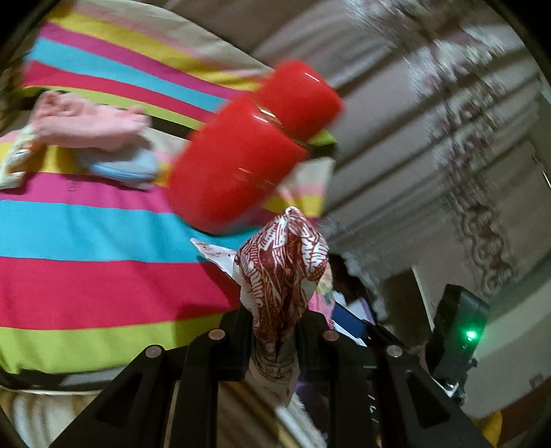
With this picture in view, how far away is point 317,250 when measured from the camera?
84 mm

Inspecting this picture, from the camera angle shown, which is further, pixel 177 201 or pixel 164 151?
pixel 164 151

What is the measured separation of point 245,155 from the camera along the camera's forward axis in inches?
7.46

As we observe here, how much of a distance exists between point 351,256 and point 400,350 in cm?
189.6

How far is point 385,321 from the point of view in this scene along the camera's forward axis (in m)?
1.655

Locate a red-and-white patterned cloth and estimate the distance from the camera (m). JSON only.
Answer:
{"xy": [282, 272], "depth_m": 0.083}

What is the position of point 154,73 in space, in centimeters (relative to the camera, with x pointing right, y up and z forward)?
(-27.5, 37.9, 32.7)

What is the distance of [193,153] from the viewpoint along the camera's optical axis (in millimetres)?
202

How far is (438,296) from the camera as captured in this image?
4.268ft

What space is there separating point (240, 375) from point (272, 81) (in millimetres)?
218

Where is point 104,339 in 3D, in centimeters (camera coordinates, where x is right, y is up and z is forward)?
(-14.7, -9.0, 12.6)

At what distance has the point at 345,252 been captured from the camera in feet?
5.923

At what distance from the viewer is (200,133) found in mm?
195

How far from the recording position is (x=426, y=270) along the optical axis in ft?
4.653

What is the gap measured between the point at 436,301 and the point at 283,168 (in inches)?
72.56

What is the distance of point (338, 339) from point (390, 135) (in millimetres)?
868

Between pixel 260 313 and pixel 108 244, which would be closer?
pixel 260 313

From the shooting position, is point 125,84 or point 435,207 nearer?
point 125,84
